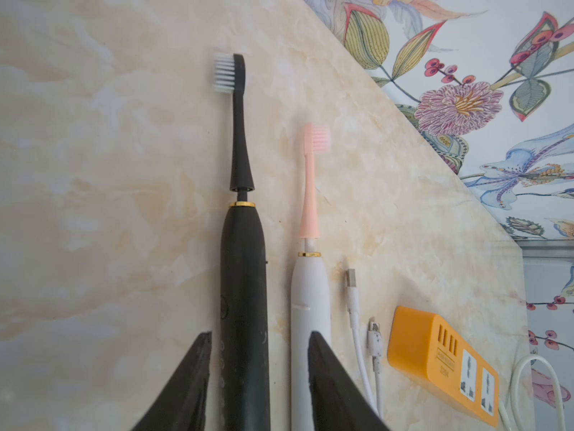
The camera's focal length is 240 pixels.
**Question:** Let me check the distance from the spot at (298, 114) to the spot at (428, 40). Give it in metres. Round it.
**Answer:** 0.16 metres

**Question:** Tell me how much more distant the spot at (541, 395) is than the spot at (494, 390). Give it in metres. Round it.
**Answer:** 0.26 metres

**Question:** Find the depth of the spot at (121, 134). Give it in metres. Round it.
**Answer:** 0.10 metres

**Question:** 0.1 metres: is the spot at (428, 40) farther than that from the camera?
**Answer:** Yep

